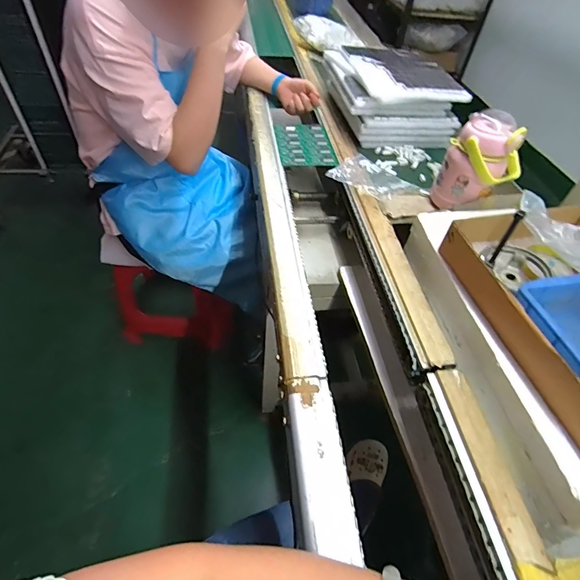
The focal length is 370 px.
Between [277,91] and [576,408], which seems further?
[277,91]

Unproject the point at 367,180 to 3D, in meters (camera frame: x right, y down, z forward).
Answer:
(0.159, -0.224, 0.753)

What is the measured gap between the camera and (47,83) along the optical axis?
1.557 m

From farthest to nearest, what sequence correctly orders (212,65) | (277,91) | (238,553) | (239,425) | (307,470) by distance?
(239,425) → (277,91) → (212,65) → (307,470) → (238,553)

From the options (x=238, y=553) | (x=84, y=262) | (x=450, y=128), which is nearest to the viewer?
(x=238, y=553)

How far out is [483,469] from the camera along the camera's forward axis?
0.389 metres

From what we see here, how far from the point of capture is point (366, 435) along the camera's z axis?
113.9cm

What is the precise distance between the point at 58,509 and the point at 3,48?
5.610 feet

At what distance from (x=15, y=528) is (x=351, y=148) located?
1.371m

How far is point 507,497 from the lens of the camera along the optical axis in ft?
1.239

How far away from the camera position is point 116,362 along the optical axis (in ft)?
4.249

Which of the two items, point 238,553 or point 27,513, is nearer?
point 238,553

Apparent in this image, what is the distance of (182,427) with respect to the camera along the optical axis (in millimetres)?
1189

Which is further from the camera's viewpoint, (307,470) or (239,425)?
(239,425)

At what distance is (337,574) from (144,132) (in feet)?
2.381

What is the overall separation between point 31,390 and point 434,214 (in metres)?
1.352

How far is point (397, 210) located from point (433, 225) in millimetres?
100

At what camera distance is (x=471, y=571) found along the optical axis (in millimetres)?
384

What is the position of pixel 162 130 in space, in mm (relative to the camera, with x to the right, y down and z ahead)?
(-239, -298, 687)

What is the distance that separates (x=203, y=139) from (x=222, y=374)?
0.790 meters

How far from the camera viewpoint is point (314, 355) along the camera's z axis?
0.468 meters

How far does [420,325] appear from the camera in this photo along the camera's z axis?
51.6 cm

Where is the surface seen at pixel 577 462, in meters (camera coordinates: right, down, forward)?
(0.290, 0.174, 0.370)
